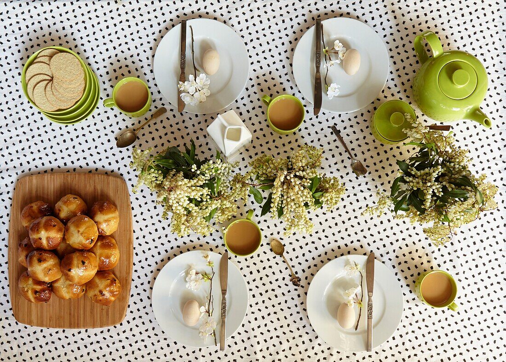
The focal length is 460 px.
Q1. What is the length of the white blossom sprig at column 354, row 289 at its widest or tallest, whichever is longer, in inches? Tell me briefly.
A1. Approximately 5.7 inches.

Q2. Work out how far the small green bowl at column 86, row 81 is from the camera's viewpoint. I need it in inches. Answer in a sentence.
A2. I'd estimate 39.1 inches.

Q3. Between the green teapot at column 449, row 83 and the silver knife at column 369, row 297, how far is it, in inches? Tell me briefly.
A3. approx 18.5 inches

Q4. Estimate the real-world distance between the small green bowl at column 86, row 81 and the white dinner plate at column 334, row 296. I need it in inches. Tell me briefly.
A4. roughly 28.1 inches

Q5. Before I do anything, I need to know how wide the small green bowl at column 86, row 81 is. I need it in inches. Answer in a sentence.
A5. It measures about 6.0 inches.

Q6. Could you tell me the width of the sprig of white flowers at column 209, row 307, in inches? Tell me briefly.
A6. Probably around 2.3 inches.

